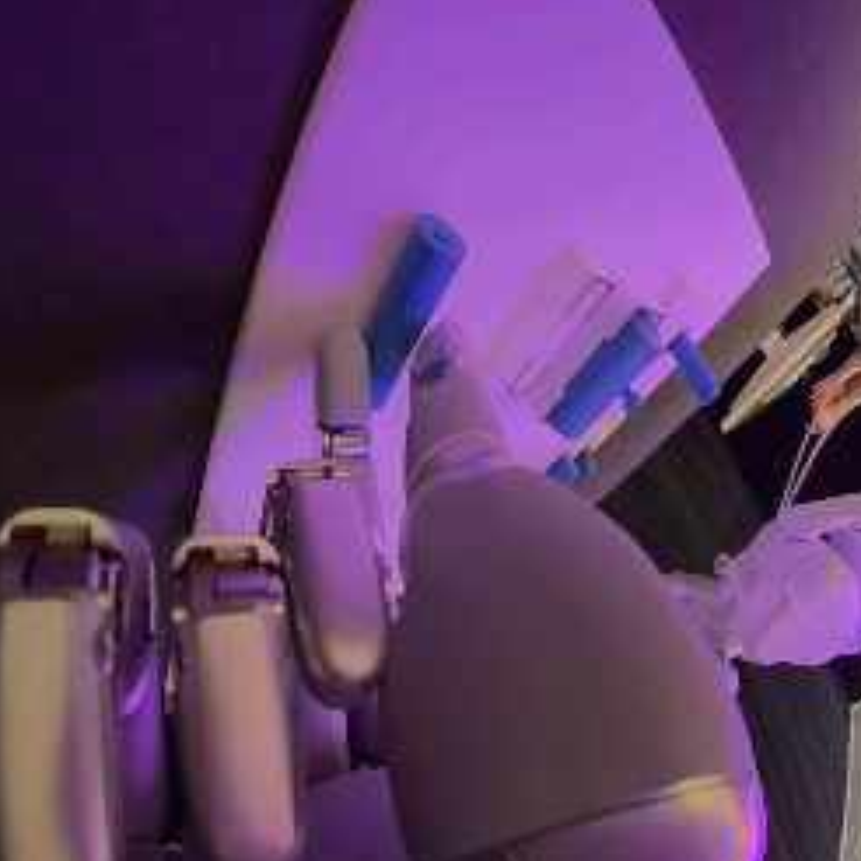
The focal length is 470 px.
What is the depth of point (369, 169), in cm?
9.6
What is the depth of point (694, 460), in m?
2.08
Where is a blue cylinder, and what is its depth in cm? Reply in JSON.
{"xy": [635, 348], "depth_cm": 18.8}
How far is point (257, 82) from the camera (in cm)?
7.1
